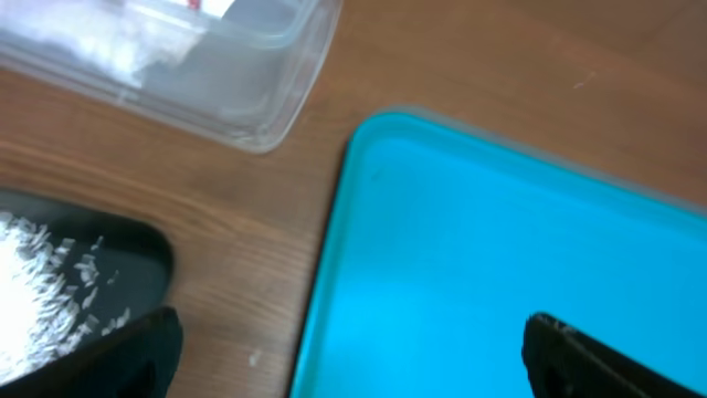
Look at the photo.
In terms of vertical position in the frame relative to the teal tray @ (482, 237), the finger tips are further down.
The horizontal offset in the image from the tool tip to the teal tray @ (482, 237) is 102 millimetres right.
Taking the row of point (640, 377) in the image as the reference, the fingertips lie above it.
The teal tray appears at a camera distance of 286 millimetres.
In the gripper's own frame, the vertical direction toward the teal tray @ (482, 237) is down.
